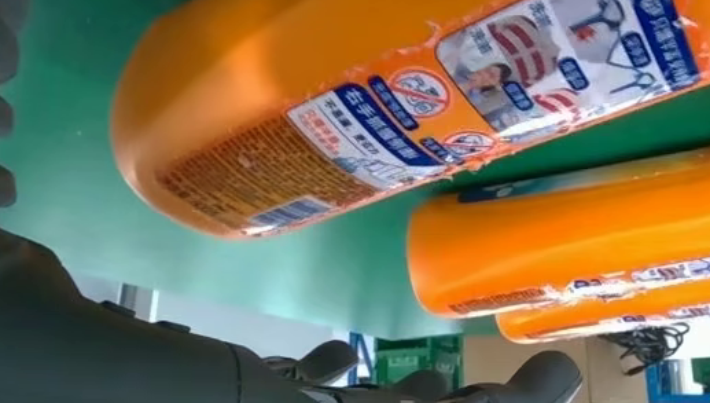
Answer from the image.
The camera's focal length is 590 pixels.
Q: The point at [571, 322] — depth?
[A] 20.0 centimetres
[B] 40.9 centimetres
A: [B]
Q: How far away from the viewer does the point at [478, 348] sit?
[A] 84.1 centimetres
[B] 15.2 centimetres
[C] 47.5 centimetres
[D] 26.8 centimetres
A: [A]
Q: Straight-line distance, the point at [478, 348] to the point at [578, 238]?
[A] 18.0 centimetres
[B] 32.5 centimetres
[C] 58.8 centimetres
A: [C]
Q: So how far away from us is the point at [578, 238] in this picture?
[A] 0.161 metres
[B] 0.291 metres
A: [B]
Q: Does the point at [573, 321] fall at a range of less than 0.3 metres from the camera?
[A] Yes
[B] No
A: [B]
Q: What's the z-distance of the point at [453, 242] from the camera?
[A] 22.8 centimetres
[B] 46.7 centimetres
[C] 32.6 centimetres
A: [C]
